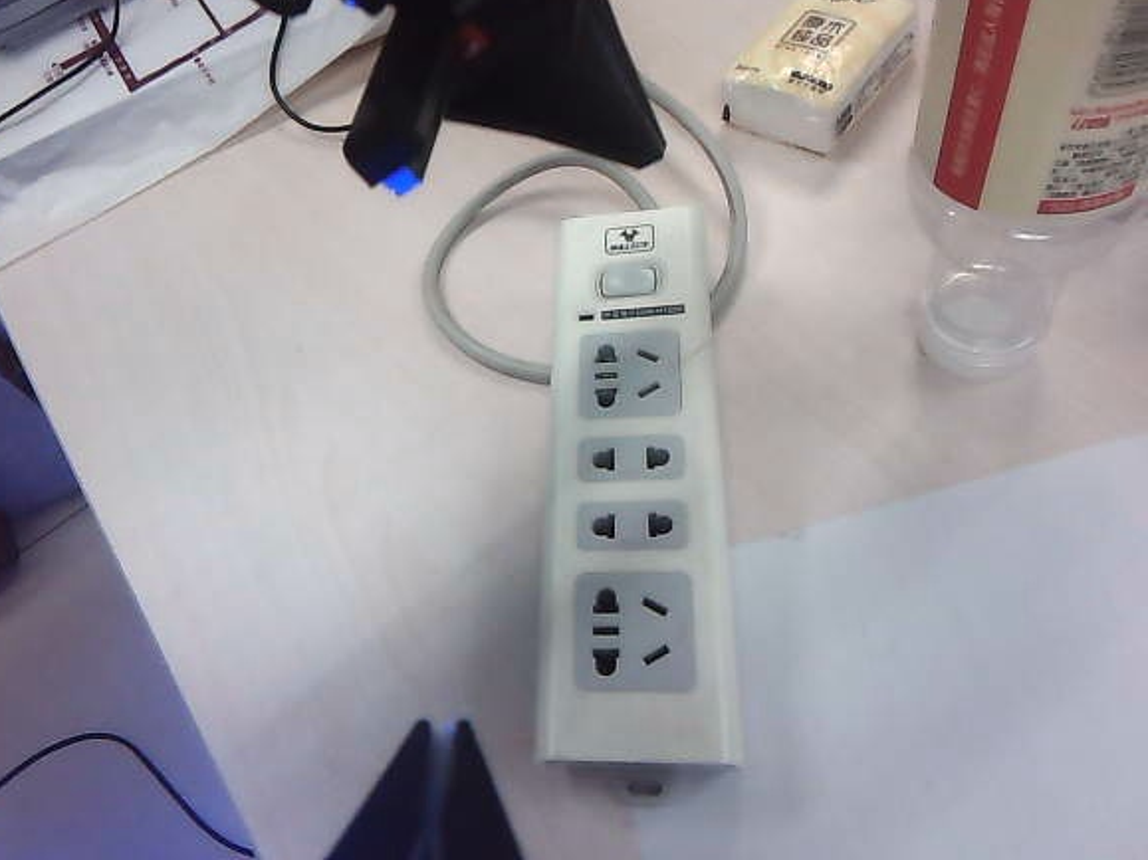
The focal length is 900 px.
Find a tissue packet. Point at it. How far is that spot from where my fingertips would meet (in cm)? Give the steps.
Where the fingertips would meet: at (440, 732), depth ≈ 9.6 cm
Tissue packet: at (821, 38), depth ≈ 39.1 cm
Ahead = object depth - fingertip depth = 39.1 - 9.6 = 29.5 cm
Right of the fingertips ≈ 13.7 cm
Down from the fingertips ≈ -18.5 cm
Distance = sqrt(ahead^2 + right^2 + down^2) = sqrt(29.5^2 + 13.7^2 + (-18.5)^2) = 37.4 cm
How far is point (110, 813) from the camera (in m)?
1.106
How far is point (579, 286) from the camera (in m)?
0.330
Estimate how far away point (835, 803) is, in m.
0.259
